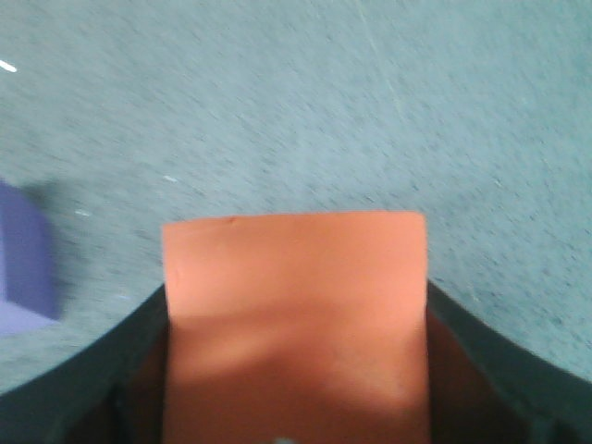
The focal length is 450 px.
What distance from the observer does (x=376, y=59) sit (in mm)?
321

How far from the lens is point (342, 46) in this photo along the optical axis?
323 mm

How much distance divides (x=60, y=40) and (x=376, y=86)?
213mm

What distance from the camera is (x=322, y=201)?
276mm

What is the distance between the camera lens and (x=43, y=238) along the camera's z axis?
240mm

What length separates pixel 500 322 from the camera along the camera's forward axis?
25.6cm

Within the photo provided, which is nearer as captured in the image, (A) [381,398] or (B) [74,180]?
(A) [381,398]

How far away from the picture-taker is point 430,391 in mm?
93

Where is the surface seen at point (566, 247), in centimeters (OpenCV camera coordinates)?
(16.3, 2.8, 27.7)

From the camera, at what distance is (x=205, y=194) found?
0.27 m

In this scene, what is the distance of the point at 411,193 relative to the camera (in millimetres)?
283

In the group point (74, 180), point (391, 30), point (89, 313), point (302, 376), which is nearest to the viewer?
point (302, 376)

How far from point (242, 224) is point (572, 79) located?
329mm

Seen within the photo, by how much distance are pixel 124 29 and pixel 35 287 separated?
0.18 meters

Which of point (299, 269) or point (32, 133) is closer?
point (299, 269)

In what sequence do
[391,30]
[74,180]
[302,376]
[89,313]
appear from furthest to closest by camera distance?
[391,30]
[74,180]
[89,313]
[302,376]

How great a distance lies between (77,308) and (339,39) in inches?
9.46

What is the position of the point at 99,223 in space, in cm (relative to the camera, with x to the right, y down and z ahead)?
(-11.0, 1.2, 25.5)

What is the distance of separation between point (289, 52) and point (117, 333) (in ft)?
0.87

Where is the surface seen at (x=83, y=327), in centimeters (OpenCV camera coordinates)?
(-10.9, 6.4, 23.3)

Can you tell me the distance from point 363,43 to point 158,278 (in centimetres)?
21.2

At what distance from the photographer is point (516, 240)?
0.906 feet

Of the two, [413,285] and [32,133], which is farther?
[32,133]
